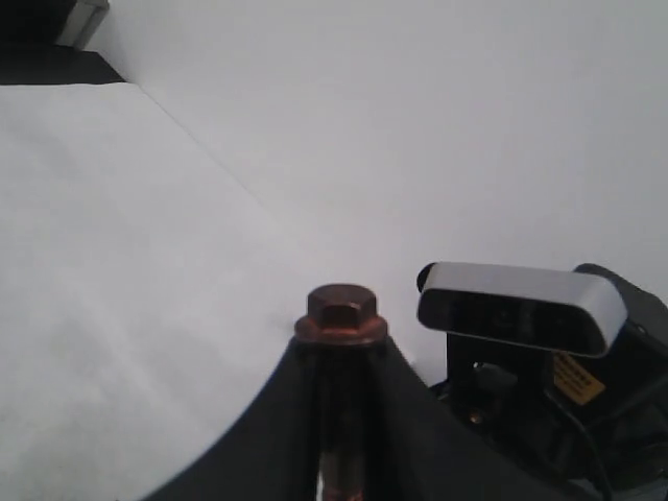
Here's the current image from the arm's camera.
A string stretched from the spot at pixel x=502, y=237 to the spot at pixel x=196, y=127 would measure 0.44 m.
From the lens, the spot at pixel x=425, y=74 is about 0.62 m away.
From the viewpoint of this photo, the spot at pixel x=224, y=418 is 0.44 m away.
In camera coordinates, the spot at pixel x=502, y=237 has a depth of 0.65 m.
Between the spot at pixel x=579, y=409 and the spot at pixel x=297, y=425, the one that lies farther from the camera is the spot at pixel x=579, y=409.
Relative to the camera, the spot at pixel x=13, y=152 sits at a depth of 0.48 m.
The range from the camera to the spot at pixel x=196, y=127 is 0.73 m.
